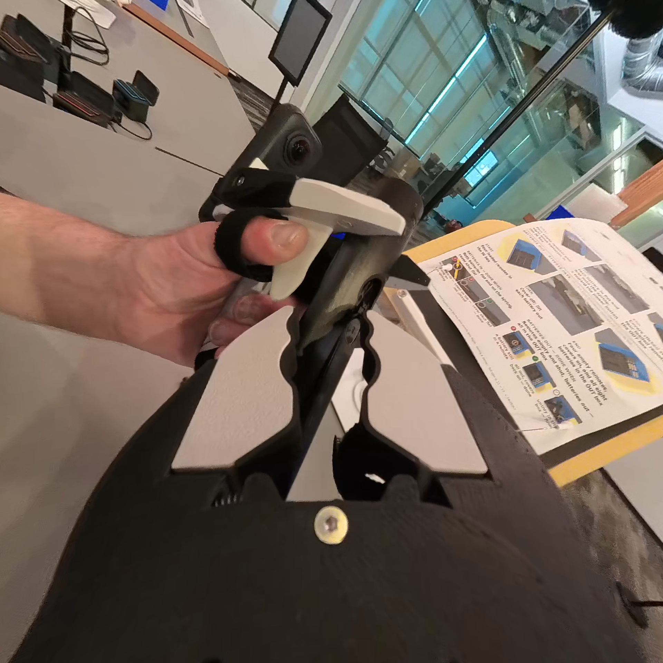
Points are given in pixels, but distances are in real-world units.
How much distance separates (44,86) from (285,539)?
970 millimetres

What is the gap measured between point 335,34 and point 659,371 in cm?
549.4

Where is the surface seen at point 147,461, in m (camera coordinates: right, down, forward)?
(-0.041, 0.029, 0.063)

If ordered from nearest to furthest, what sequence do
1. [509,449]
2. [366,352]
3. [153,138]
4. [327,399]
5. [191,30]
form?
[509,449], [366,352], [327,399], [153,138], [191,30]

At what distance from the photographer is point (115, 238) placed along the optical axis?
166 mm

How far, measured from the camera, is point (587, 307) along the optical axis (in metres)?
0.361

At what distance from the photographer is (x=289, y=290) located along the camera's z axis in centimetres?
14.2

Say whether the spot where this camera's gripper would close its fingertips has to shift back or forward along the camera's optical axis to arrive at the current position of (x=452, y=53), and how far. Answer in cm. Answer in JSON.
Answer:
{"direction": "forward", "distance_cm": 452.5}

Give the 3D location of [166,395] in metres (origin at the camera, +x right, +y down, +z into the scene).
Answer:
(-0.176, 0.068, 0.297)

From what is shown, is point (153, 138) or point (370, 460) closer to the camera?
point (370, 460)

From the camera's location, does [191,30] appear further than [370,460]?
Yes

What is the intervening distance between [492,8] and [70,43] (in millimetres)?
5578

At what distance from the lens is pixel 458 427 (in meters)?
0.072

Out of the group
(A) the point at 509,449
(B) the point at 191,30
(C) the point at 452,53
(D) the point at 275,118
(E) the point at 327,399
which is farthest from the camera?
(C) the point at 452,53

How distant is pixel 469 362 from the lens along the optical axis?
344 millimetres

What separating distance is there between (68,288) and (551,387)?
0.448 m

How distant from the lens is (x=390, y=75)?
4665mm

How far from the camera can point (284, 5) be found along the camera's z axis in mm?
3643

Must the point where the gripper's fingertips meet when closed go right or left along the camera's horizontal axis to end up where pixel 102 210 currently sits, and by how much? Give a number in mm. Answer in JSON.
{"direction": "left", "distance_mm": 320}

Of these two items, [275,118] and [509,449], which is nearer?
[509,449]

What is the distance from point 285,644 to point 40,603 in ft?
0.874

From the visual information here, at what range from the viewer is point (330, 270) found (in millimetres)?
135

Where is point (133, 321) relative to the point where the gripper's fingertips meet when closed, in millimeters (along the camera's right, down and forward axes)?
(-119, 3, 23)

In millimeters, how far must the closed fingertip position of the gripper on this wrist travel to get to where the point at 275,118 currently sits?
163

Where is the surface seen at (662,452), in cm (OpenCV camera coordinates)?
(354.9, 130.1, 298.2)

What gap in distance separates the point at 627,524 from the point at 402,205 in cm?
458.9

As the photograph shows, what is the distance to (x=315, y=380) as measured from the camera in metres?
0.134
